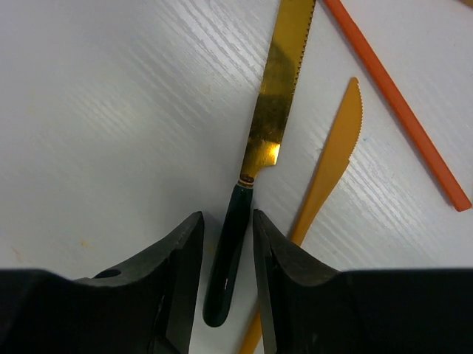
With a tolerance of 4 centimeters, is the gripper pointed at the orange stick seen at (380,75)?
Nope
Tool tip moves 8 centimeters along its heading. Still short of the orange stick seen at (380,75) afterwards?
Nope
